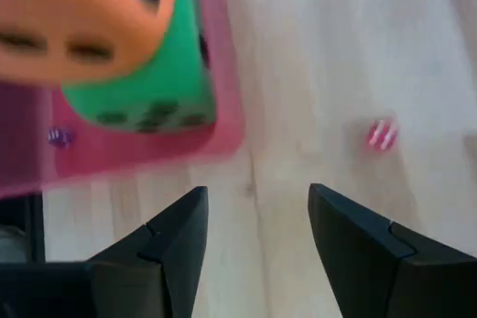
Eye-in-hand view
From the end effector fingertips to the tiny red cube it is 10 cm.
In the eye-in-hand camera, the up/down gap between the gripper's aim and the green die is 3 cm up.
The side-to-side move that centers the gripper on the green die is 5 cm left.
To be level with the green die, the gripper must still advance 4 cm.
